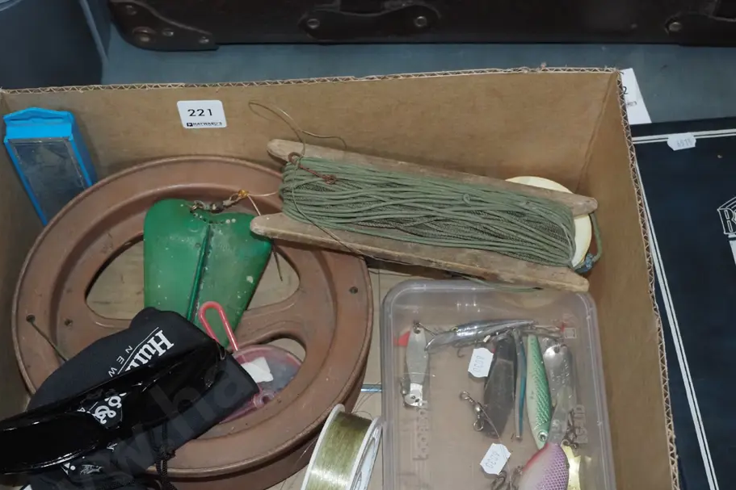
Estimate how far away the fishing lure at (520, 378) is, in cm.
63.1
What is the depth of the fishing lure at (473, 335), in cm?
64.2
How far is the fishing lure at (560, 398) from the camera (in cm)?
62.8
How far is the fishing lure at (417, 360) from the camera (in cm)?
64.0
